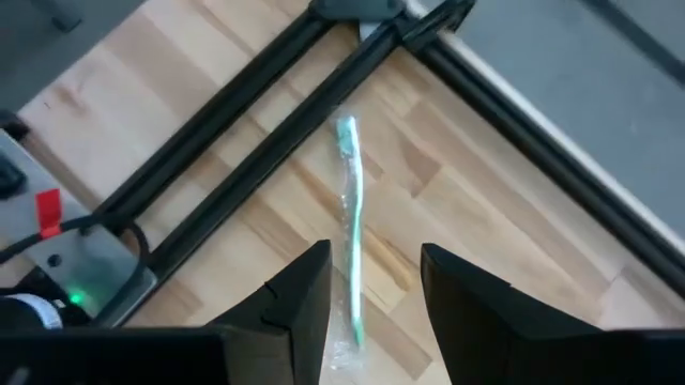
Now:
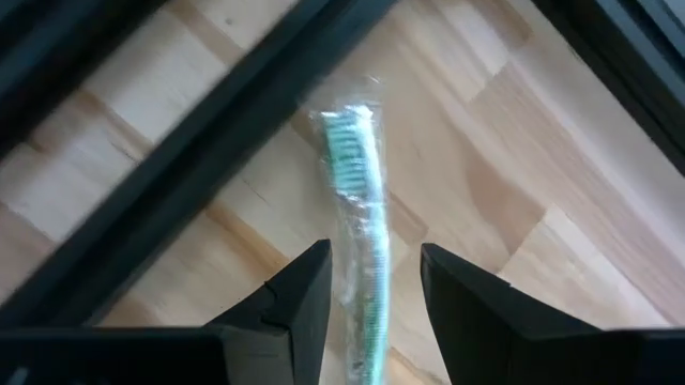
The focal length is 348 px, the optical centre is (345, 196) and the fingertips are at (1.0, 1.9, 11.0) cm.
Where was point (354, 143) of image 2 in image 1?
[348, 130]
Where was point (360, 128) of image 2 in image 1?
[349, 124]
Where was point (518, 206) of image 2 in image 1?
[427, 163]
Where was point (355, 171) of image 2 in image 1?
[348, 141]
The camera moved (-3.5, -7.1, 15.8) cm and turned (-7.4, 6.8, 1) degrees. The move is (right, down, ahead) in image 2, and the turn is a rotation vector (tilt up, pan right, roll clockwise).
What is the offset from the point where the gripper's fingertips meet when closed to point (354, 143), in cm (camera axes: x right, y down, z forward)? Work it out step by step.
Match in image 1: (348, 130)
Lens distortion: small
With the camera's turn undone = (348, 130) rotated by (7.4, -6.8, -1) degrees = (304, 82)
Shift in y = 82 - 143 = -61 px
Pixels from centre = 82 - 196 = -114 px
Depth = (focal length × move down - pixels from centre × move ahead) / shift = (348 × (-7.1) - (-114) × 15.8) / (-61) = (-2470.8 - (-1801.2)) / (-61) = -669.6 / (-61) = 11.0 cm
Right of the camera = (x - centre x) × depth / focal length = (354 - 345) × 11.0 / 348 = 0.3 cm
Down from the camera = (y - centre y) × depth / focal length = (143 - 196) × 11.0 / 348 = -1.7 cm
Offset = (right, down, depth) - fingertips = (0.3, -1.7, 11.0) - (1.0, 1.9, 11.0) = (-0.7, -3.6, 0.0) cm
Is that point where the fingertips would close? no
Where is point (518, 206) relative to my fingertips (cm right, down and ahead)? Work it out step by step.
Match in image 1: (427, 163)
Lens distortion: small
With the camera's turn undone = (427, 163) rotated by (7.4, -6.8, -1) degrees = (385, 117)
Shift in x = 385 - 518 = -133 px
Pixels from centre = 385 - 345 = 40 px
Depth = (focal length × move right - pixels from centre × move ahead) / shift = (348 × (-3.5) - 40 × 15.8) / (-133) = (-1218 - 632) / (-133) = -1850 / (-133) = 13.9 cm
Right of the camera = (x - centre x) × depth / focal length = (518 - 345) × 13.9 / 348 = 6.9 cm
Down from the camera = (y - centre y) × depth / focal length = (206 - 196) × 13.9 / 348 = 0.4 cm
Offset = (right, down, depth) - fingertips = (6.9, 0.4, 13.9) - (1.0, 1.9, 11.0) = (5.9, -1.5, 2.9) cm
Is that point where the fingertips would close? no
